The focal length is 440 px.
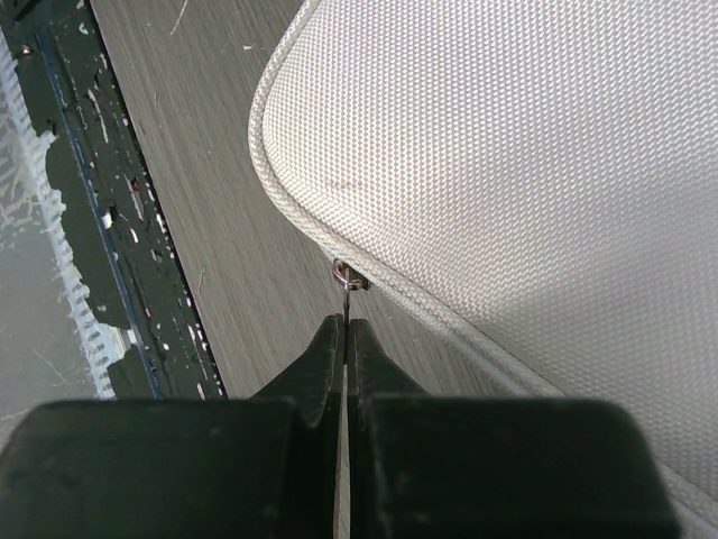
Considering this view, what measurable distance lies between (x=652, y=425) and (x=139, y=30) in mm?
387

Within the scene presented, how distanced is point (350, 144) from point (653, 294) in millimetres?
81

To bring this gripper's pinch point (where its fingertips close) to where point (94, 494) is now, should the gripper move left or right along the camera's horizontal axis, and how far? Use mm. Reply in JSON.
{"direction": "left", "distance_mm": 16}

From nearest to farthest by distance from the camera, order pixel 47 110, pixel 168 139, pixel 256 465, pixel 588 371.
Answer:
pixel 256 465 → pixel 588 371 → pixel 168 139 → pixel 47 110

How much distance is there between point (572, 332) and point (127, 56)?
368 millimetres

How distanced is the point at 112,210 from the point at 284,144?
0.924ft

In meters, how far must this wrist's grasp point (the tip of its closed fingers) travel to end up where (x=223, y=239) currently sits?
0.176

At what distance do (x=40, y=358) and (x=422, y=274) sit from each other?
16.29 inches

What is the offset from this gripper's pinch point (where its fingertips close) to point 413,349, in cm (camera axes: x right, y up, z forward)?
(3.5, -2.3, 9.2)

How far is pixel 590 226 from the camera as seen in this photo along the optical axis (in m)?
0.101

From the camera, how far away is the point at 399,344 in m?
0.244

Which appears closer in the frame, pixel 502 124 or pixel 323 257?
pixel 502 124

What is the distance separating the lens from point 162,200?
322 mm

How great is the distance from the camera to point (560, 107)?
10.2cm

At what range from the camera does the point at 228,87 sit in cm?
29.1

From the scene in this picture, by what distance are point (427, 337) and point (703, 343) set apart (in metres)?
0.147

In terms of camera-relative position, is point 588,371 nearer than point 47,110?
Yes

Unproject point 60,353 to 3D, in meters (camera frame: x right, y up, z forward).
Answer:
(-0.254, -0.068, 0.379)

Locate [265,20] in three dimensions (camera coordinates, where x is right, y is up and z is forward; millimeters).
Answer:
(-55, 160, 276)

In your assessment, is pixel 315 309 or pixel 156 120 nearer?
pixel 315 309

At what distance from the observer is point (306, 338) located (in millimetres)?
271

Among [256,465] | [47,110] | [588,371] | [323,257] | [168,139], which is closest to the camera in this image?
[256,465]

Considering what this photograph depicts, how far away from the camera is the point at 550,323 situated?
4.16 inches

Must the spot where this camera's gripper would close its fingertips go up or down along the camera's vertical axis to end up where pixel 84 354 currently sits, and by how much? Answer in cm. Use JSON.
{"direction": "down", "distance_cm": 4.9}

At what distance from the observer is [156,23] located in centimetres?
31.8

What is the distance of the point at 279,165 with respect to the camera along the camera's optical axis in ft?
0.401

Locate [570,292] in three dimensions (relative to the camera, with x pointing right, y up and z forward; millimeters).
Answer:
(52, -4, 104)
